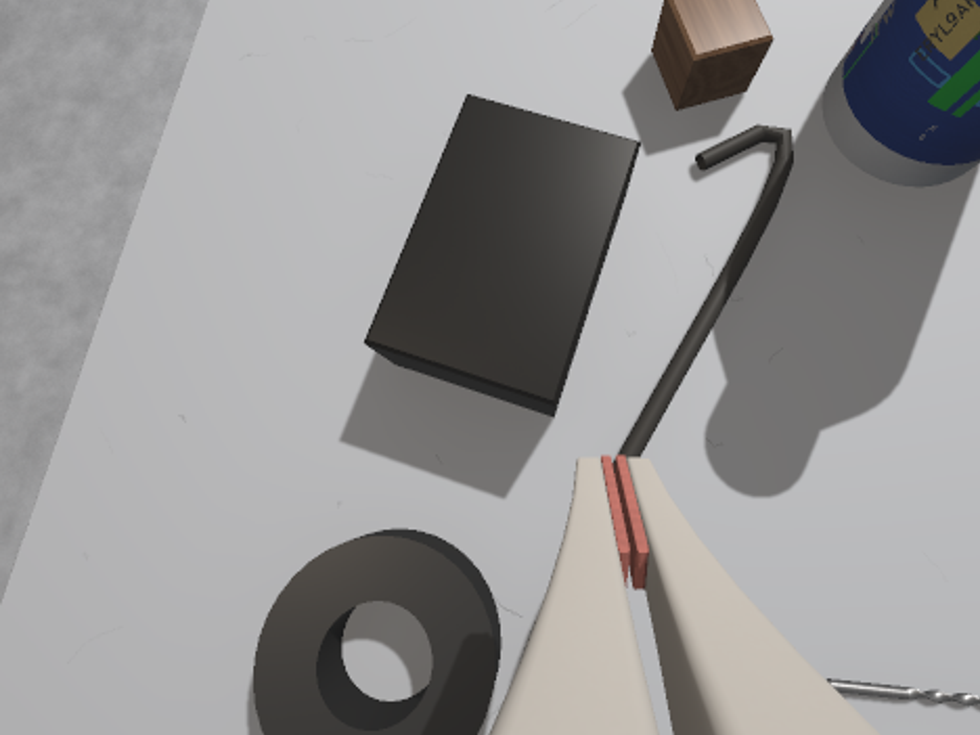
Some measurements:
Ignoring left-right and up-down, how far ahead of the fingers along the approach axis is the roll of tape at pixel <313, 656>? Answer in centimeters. 1.9
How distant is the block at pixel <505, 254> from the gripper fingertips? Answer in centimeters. 7.7
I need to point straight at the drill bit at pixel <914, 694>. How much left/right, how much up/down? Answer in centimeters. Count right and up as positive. [9.6, -9.2]
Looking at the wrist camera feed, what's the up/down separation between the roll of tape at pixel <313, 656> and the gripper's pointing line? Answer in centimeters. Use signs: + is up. -7.4
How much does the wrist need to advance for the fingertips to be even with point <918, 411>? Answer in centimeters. 7.3
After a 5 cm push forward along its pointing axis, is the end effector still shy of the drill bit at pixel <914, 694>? No
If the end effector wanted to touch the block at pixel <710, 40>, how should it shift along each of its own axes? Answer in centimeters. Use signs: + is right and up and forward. [4.3, 9.2, 11.7]
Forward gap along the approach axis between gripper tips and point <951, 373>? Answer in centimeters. 8.0
